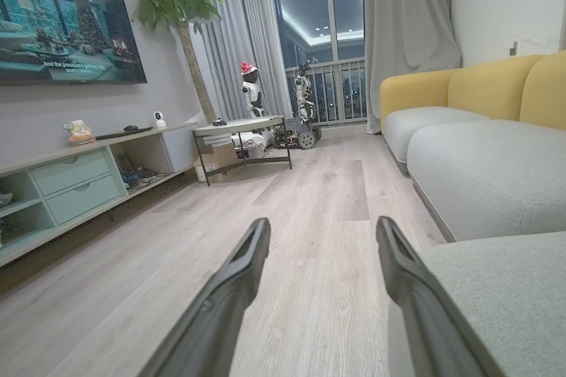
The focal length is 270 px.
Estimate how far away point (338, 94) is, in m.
3.73
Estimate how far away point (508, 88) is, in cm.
151.1
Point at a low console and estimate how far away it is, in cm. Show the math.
Location: (72, 177)
Edge pixels: (59, 150), (94, 216)
Span in the image = sqrt((94 - 59)^2 + (216 - 150)^2) = 75 px
Actual span ≈ 38.2 cm
Distance = focal length * actual span / span in the image = 270 * 38.2 / 75 = 137.5 cm
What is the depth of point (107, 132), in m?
1.91
